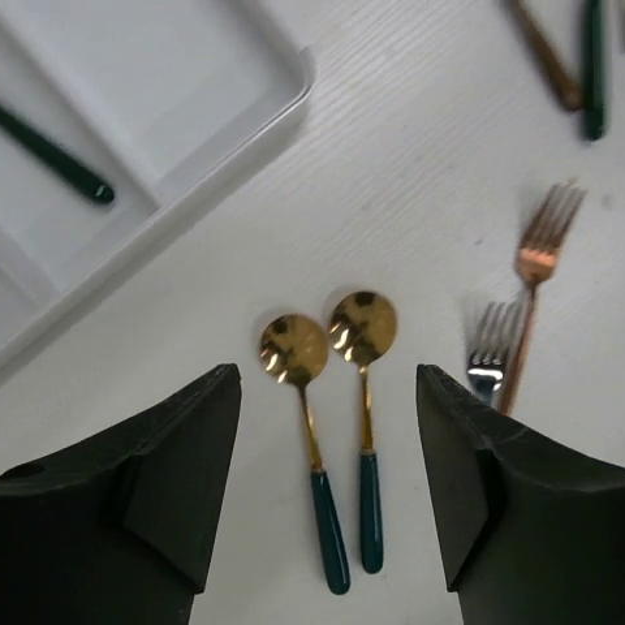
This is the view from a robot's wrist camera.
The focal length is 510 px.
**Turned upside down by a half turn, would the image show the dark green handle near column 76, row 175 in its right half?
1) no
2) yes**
2) yes

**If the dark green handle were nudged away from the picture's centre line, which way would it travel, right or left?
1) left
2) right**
1) left

